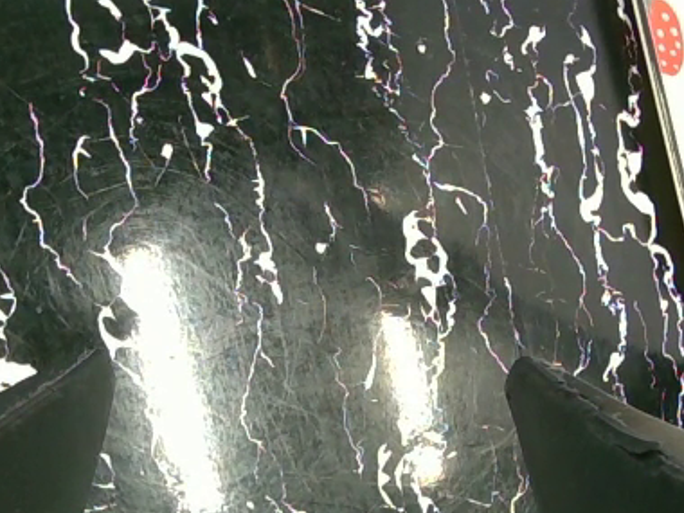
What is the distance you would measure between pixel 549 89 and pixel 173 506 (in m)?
0.320

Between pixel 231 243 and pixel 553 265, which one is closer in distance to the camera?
pixel 231 243

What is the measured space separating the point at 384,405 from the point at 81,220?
182 mm

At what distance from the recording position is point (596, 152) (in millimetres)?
450

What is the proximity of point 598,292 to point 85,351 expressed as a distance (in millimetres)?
312

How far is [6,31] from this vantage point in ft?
0.972

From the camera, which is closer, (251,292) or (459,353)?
(251,292)

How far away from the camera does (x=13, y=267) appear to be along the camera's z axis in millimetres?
295

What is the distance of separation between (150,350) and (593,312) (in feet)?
0.911

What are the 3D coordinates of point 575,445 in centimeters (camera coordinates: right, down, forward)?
(3.8, 3.1, 11.4)

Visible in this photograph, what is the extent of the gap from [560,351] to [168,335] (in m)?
0.243

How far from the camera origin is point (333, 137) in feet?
1.201

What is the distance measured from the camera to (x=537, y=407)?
5.25 inches

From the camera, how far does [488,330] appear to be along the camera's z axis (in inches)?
16.14

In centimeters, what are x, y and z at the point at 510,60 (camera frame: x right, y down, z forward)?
(9.9, -11.5, 42.0)

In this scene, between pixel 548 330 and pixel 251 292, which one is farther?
pixel 548 330

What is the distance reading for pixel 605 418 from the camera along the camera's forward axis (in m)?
0.105

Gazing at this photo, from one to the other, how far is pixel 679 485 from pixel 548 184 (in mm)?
367

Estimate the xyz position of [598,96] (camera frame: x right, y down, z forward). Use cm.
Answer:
(16.2, -10.1, 45.2)

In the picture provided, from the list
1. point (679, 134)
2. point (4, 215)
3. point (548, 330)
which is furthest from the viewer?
point (679, 134)

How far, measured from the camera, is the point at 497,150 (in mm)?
415

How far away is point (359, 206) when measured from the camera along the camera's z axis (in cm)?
37.2

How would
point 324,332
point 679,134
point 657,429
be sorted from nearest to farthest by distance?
point 657,429, point 324,332, point 679,134
